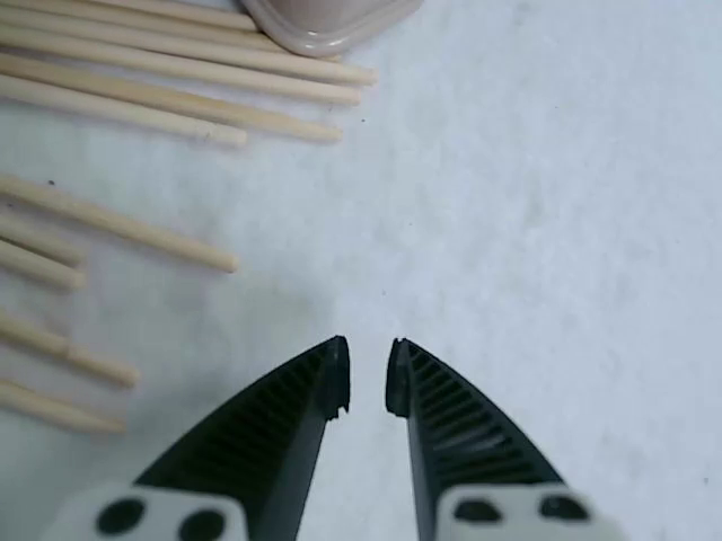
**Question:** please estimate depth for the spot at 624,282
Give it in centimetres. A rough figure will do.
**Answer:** around 26 cm

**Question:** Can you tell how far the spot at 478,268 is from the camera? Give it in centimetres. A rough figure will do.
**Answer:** around 23 cm

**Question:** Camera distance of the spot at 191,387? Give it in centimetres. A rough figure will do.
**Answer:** around 18 cm

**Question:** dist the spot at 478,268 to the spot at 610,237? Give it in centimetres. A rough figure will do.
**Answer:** around 8 cm

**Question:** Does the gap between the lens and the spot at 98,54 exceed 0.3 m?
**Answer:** no

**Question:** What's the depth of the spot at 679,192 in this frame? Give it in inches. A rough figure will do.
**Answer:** around 11 in

